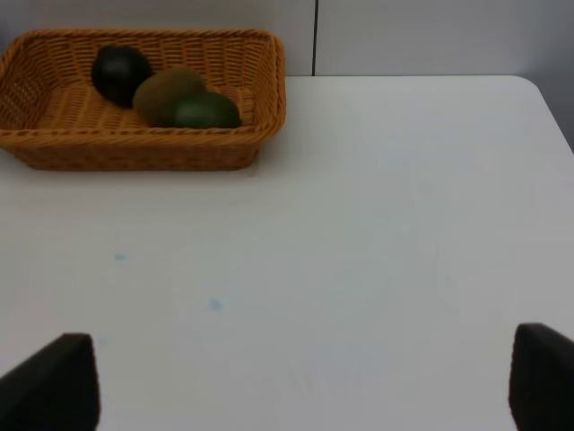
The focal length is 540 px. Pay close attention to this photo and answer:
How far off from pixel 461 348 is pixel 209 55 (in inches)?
16.79

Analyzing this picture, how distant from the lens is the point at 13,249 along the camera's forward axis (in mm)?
484

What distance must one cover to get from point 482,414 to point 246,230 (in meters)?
0.246

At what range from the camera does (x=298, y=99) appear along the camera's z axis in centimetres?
65.0

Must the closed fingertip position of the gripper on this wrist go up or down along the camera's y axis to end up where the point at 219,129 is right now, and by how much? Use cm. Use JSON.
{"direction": "up", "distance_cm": 11.0}

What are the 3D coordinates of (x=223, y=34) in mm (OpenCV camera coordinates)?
(-75, -210, 629)

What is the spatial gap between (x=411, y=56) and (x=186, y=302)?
0.415 metres

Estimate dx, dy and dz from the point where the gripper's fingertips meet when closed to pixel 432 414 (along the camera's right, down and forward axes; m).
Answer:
(0.099, 0.109, 0.269)

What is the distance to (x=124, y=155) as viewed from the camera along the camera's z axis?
1.718ft

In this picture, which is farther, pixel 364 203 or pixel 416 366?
pixel 364 203

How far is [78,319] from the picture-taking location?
1.433ft

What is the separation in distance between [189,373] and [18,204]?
251 millimetres

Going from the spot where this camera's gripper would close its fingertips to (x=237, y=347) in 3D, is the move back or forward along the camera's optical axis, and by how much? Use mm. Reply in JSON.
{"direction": "forward", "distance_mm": 301}

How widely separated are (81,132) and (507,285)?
39.5 cm

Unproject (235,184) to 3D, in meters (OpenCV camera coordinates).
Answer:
(-0.054, -0.033, 0.546)

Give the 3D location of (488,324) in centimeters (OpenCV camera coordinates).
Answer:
(15.9, 8.5, 44.0)

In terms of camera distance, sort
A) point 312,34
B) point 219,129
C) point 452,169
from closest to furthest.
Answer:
point 219,129 < point 452,169 < point 312,34

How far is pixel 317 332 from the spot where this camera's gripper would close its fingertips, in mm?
318

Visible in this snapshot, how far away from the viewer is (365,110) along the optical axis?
636 mm

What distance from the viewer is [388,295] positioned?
0.457 m

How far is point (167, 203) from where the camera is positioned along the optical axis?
0.527 metres

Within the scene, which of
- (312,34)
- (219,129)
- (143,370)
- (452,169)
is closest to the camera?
(143,370)

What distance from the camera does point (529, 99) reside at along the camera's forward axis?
25.85 inches

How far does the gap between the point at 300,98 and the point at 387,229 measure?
223 mm

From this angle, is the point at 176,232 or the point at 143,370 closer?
the point at 143,370

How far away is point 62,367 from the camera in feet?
0.336

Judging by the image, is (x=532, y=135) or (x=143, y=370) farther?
(x=532, y=135)
